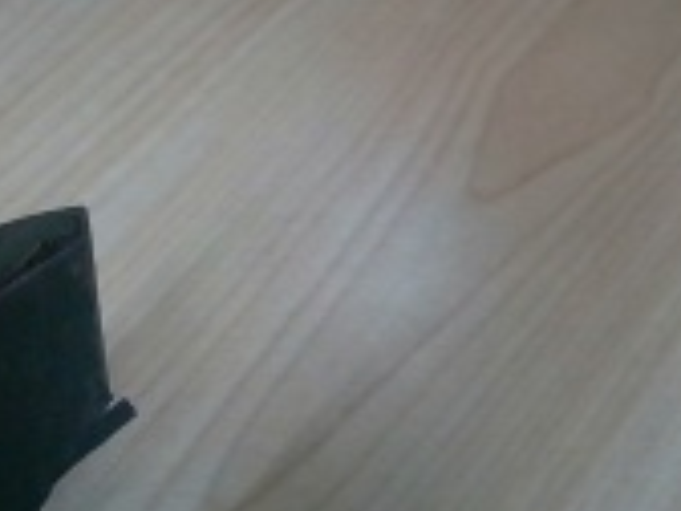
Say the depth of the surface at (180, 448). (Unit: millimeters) About 123 mm
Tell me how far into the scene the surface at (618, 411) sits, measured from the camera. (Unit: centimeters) About 11.5 cm
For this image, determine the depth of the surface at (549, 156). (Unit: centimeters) About 13.8 cm
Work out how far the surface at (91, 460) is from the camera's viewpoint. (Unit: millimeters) About 124 mm
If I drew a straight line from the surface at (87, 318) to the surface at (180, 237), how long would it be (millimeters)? About 51 mm
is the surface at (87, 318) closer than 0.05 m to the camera No
